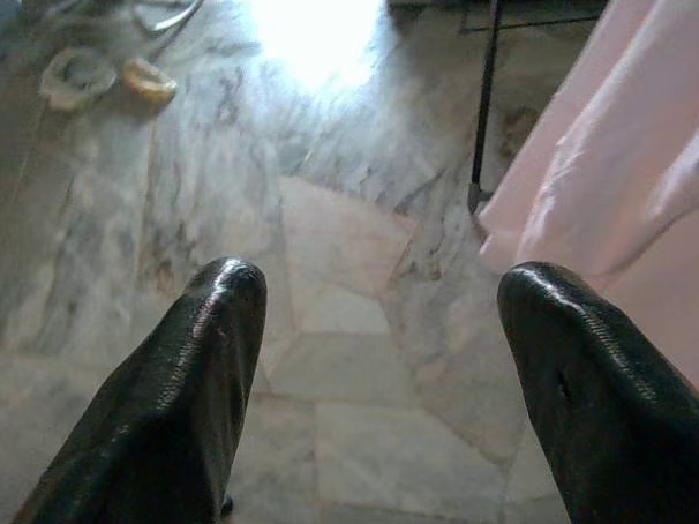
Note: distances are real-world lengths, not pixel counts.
- the point at (616, 323) ↔ the point at (164, 257) distance: 37 inches
- the point at (390, 124) ↔ the point at (134, 256) distance: 25 inches
- the point at (290, 381) ↔ the point at (531, 268) distance: 29 inches
- the point at (531, 268) camera range: 4 inches
